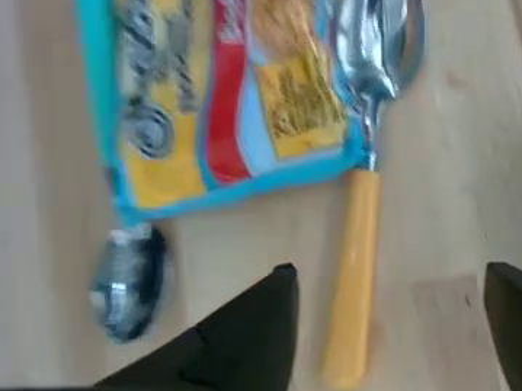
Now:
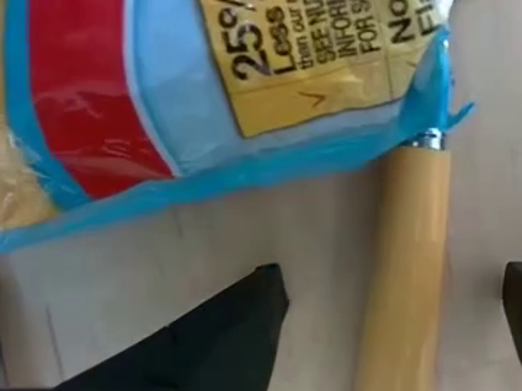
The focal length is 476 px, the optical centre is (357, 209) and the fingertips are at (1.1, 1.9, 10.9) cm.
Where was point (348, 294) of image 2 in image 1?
[331, 257]
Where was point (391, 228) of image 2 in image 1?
[350, 210]
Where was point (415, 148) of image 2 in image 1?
[359, 170]
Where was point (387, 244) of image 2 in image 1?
[348, 218]
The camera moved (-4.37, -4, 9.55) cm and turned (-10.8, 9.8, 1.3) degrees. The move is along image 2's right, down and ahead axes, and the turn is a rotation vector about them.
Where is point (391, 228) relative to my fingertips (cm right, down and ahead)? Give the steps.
Same point in image 1: (350, 210)
Lens distortion: small
Corrected for the turn = (350, 210) rotated by (10.8, -9.8, -1.3) degrees = (265, 119)
Parallax in x = 265 - 391 = -126 px
Pixels from centre = 265 - 357 = -92 px
Depth = (focal length × move right - pixels from centre × move ahead) / parallax = (476 × (-4.37) - (-92) × 9.55) / (-126) = (-2080.12 - (-878.6)) / (-126) = -1201.52 / (-126) = 9.5 cm
Right of the camera = (x - centre x) × depth / focal length = (391 - 357) × 9.5 / 476 = 0.7 cm
Down from the camera = (y - centre y) × depth / focal length = (228 - 209) × 9.5 / 476 = 0.4 cm
Offset = (right, down, depth) - fingertips = (0.7, 0.4, 9.5) - (1.1, 1.9, 10.9) = (-0.4, -1.5, -1.4) cm
If I closed now, would that point be between the fingertips? no
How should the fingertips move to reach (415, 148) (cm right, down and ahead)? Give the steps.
Same point in image 1: (359, 170)
Lens distortion: small
Corrected for the turn = (359, 170) rotated by (10.8, -9.8, -1.3) degrees = (273, 77)
Parallax in x = 273 - 415 = -142 px
Pixels from centre = 273 - 357 = -84 px
Depth = (focal length × move right - pixels from centre × move ahead) / parallax = (476 × (-4.37) - (-84) × 9.55) / (-142) = (-2080.12 - (-802.2)) / (-142) = -1277.92 / (-142) = 9.0 cm
Right of the camera = (x - centre x) × depth / focal length = (415 - 357) × 9.0 / 476 = 1.1 cm
Down from the camera = (y - centre y) × depth / focal length = (148 - 209) × 9.0 / 476 = -1.2 cm
Offset = (right, down, depth) - fingertips = (1.1, -1.2, 9.0) - (1.1, 1.9, 10.9) = (0.0, -3.1, -1.9) cm
If I closed now, would that point be between the fingertips? no
